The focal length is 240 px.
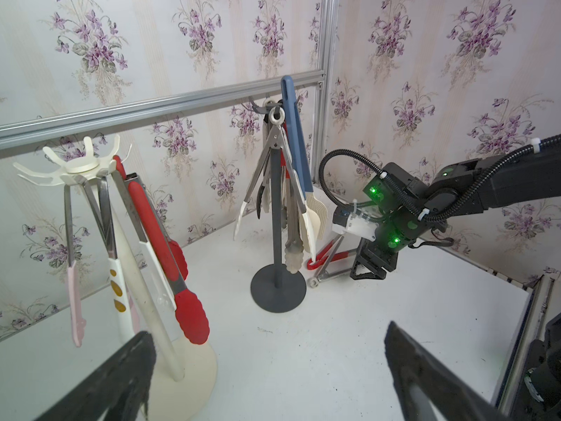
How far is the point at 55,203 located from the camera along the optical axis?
490mm

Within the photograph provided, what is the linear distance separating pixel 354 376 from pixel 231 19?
812 millimetres

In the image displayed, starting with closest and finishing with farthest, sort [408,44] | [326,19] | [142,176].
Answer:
[142,176], [408,44], [326,19]

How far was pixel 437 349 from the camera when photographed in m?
0.48

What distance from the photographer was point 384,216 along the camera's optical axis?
18.01 inches

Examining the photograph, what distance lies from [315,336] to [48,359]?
0.55 meters

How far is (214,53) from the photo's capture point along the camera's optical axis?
0.61 m

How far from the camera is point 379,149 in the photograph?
32.70 inches

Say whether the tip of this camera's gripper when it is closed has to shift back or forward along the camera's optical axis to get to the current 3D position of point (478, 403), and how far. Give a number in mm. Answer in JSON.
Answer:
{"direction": "back", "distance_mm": 34}

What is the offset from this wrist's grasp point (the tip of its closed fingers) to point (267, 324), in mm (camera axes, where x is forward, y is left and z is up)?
(426, 27, -186)

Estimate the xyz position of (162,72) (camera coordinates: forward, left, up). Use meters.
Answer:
(0.545, 0.281, 0.306)

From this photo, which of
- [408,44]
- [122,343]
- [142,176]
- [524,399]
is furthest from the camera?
[408,44]

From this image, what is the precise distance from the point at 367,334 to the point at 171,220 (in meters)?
0.58

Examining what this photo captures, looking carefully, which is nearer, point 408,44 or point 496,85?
point 496,85

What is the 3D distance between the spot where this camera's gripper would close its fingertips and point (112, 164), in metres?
0.21

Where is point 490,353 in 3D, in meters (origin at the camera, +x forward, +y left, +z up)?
(0.481, -0.409, -0.260)

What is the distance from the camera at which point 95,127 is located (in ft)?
1.53

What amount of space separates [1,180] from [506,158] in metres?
0.82

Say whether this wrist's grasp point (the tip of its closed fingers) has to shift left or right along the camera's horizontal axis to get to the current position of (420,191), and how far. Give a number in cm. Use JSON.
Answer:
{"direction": "right", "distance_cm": 23.5}

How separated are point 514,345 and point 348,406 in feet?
1.20

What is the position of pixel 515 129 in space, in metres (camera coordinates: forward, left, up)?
(0.574, -0.549, 0.179)

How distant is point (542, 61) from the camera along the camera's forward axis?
0.51 m

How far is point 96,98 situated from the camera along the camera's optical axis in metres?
0.48

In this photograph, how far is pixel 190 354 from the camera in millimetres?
469

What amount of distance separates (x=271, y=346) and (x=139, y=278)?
1.014 feet

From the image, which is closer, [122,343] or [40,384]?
[122,343]

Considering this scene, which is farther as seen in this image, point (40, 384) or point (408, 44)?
point (408, 44)
